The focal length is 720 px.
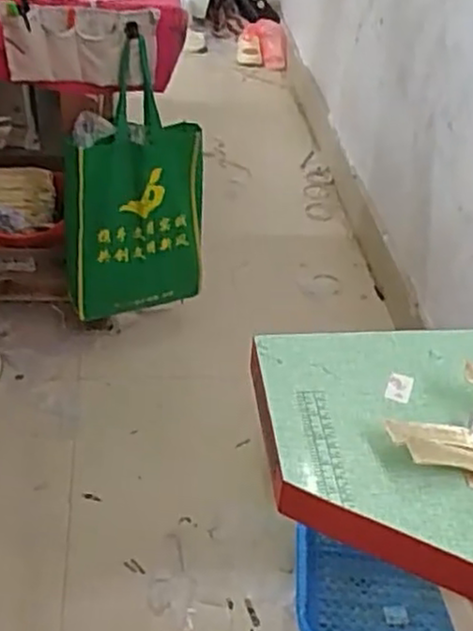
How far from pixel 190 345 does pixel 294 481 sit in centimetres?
122.9

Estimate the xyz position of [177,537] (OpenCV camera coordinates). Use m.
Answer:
(-0.110, 0.416, 1.328)

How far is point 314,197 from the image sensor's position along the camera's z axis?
2378 millimetres

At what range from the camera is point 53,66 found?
52.35 inches

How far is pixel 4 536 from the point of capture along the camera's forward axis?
1.316 metres

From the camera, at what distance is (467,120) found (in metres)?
1.542

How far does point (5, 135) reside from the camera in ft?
7.797

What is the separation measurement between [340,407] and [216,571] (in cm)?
79.5

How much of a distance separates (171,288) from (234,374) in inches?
9.68

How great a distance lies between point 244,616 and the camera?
1206 mm

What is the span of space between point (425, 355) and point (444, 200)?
3.584 feet

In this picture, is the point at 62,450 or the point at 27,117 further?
the point at 27,117

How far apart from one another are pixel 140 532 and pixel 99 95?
0.822m

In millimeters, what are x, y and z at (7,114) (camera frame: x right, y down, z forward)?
(-700, -610, 2210)

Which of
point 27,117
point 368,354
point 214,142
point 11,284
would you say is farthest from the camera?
point 214,142

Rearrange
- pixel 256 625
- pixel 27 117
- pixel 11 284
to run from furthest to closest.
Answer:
pixel 27 117, pixel 11 284, pixel 256 625

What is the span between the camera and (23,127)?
2.298 metres

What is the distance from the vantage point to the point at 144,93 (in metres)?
1.390

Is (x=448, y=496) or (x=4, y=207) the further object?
(x=4, y=207)

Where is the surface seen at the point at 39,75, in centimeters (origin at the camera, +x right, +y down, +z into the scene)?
(-36.3, -44.0, 134.1)

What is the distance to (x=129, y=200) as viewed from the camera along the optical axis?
144.2cm

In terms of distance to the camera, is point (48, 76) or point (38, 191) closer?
point (48, 76)

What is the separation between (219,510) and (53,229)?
2.526ft
